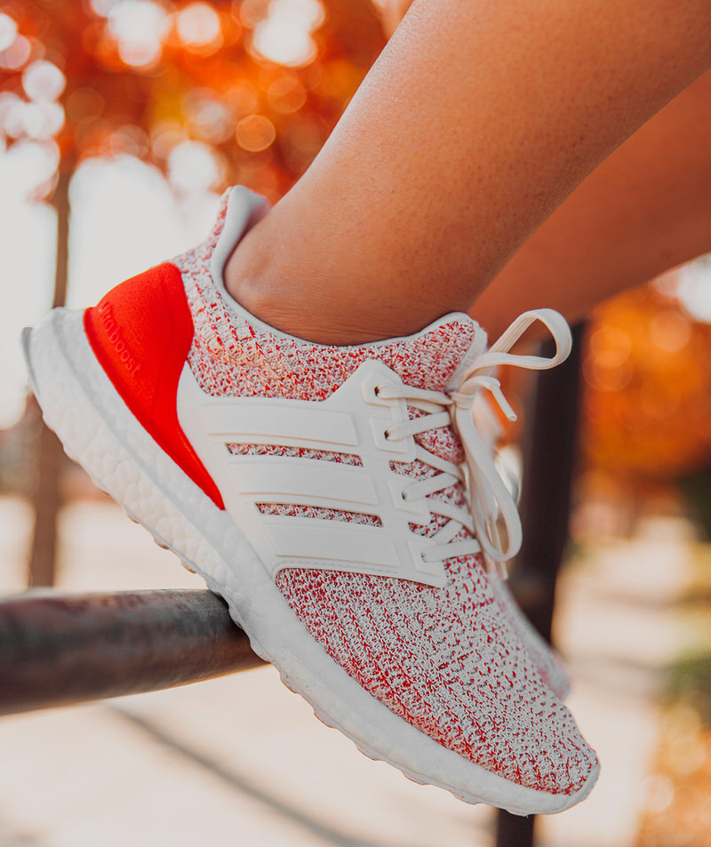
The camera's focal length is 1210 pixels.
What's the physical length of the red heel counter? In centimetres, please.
9.5
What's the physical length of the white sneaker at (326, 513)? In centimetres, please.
25.6
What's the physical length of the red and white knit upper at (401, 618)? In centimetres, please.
23.5
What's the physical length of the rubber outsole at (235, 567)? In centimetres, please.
24.7
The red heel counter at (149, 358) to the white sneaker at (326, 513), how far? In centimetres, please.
9.3
